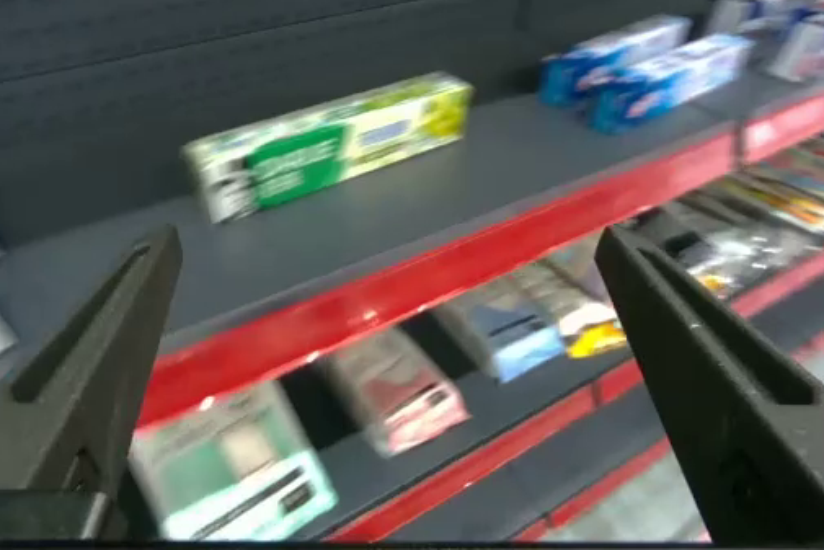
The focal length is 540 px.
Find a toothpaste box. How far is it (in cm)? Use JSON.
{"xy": [658, 84], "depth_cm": 46.5}
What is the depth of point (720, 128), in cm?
47.7
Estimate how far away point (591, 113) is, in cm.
48.8
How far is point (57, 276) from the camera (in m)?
0.352
